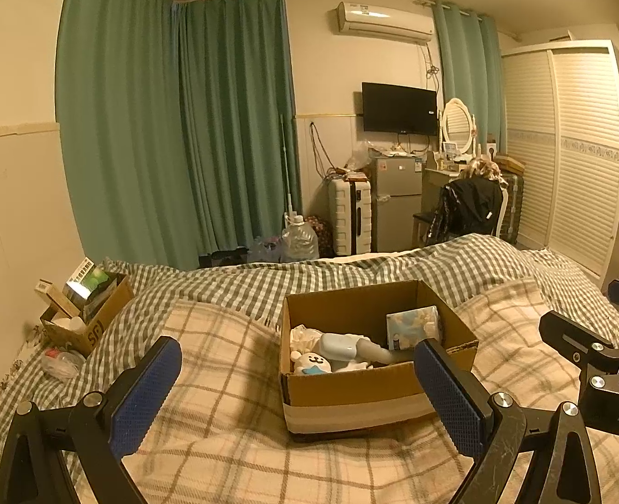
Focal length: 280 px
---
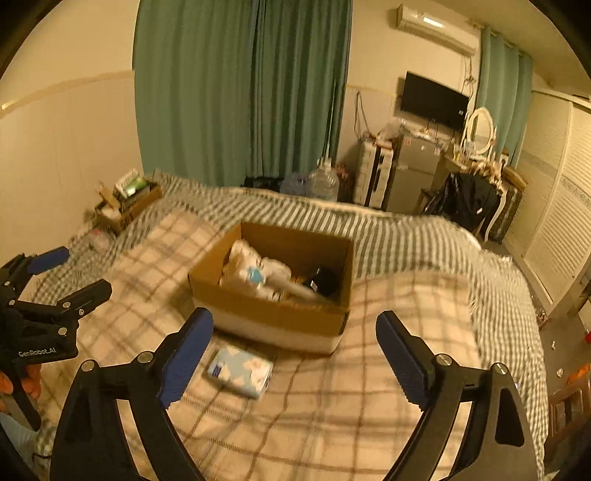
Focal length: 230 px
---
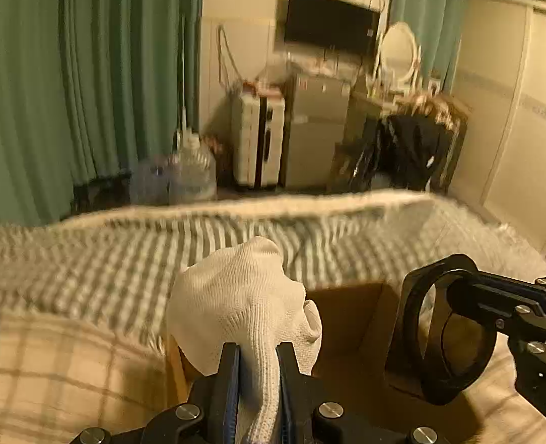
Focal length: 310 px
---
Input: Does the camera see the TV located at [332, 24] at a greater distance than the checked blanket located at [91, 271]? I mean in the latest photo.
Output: Yes
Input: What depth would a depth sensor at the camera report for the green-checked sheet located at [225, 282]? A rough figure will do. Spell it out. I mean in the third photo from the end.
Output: Twenty inches
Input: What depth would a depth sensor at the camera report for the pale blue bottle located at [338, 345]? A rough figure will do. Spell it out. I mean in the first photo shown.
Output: Thirteen inches
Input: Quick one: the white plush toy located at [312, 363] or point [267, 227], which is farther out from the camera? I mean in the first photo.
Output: Point [267, 227]
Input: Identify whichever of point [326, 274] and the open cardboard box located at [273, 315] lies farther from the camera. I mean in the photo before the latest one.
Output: Point [326, 274]
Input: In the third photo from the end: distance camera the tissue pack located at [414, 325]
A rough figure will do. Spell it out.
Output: Fourteen inches
